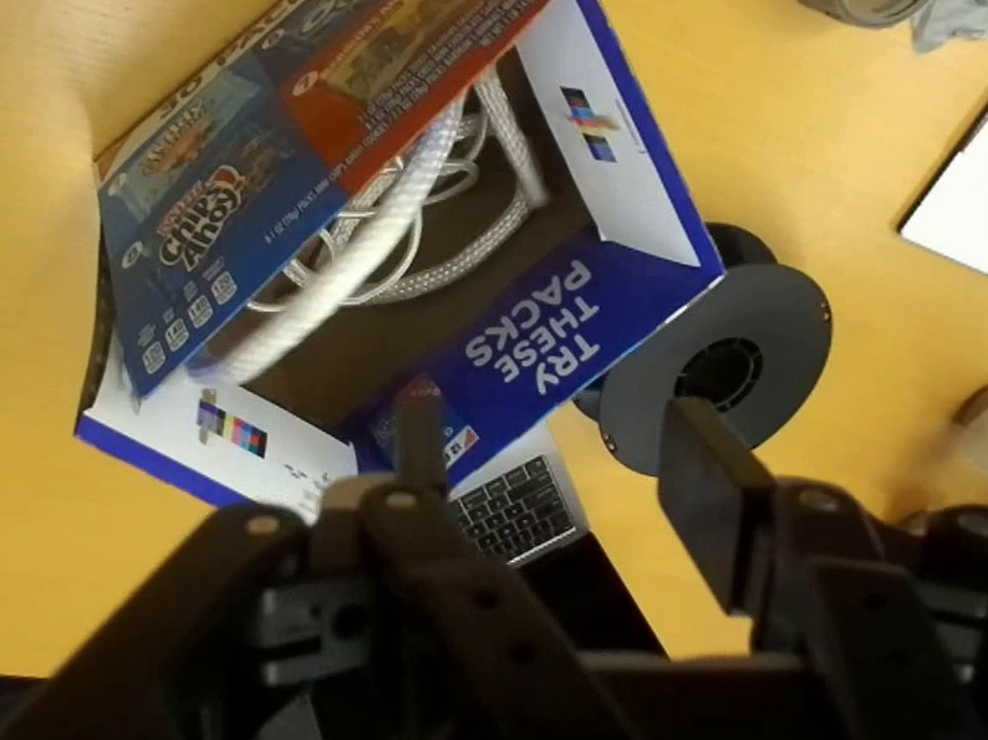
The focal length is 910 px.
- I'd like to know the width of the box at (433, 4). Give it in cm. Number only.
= 26.0
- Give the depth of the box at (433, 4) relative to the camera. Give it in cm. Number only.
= 37.9
